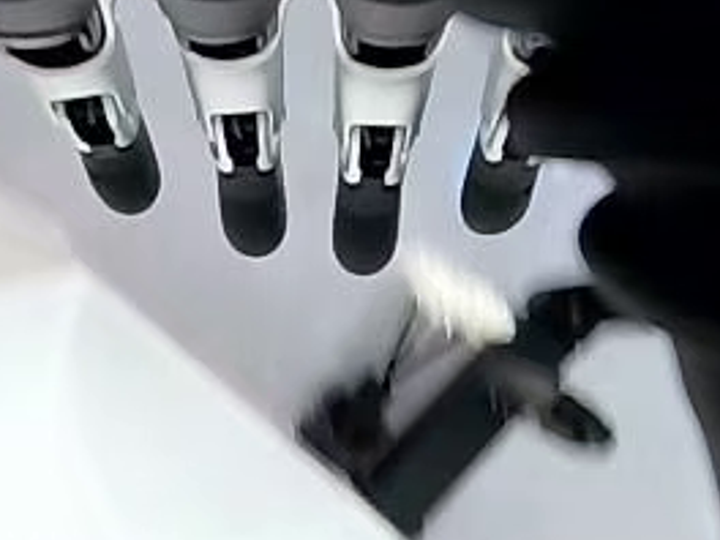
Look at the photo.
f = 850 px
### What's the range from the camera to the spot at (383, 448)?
55.0 centimetres

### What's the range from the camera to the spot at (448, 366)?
53.9 centimetres

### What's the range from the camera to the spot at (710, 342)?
6.6 centimetres

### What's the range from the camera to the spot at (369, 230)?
18.6 centimetres

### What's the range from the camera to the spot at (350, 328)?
61.1 centimetres

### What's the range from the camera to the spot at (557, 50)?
6.5 centimetres

